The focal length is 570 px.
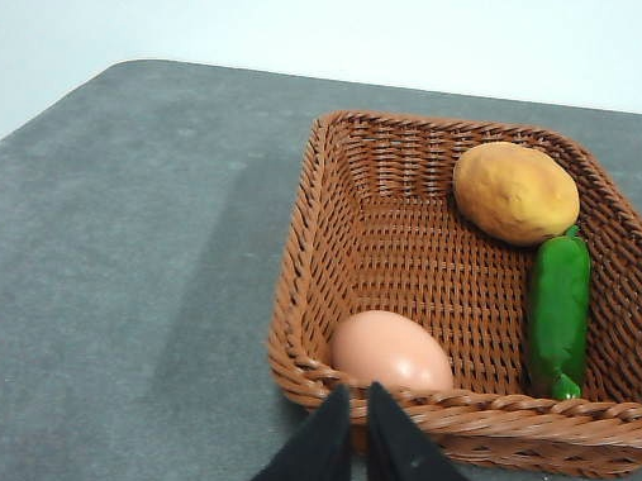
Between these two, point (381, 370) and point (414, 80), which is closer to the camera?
point (381, 370)

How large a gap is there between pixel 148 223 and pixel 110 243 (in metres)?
0.032

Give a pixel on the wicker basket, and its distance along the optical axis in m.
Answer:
(326,212), 0.321 m

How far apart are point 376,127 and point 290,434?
0.816 ft

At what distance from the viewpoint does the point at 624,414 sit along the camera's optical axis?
192 millimetres

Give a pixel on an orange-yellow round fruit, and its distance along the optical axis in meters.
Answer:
(514, 191), 0.347 meters

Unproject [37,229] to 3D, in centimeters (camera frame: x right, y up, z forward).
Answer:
(-18.2, 0.7, 38.7)

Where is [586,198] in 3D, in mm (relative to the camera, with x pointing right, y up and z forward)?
(170, 27, 361)

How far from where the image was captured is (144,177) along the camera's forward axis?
46.1cm

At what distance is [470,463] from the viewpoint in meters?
0.242

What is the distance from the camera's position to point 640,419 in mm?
193

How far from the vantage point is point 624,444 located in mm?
188

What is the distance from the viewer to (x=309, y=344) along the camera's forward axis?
23.7 centimetres

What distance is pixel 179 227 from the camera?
1.319 feet

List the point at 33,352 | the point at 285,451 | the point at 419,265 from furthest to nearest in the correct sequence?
the point at 419,265, the point at 33,352, the point at 285,451

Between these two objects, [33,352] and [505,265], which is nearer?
[33,352]

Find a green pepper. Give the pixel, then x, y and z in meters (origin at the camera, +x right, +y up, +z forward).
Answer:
[559, 314], at (0.120, -0.038, 0.284)

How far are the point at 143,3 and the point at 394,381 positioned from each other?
62.1 cm

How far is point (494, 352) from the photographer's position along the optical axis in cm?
29.4

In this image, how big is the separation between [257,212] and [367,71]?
1.185 feet
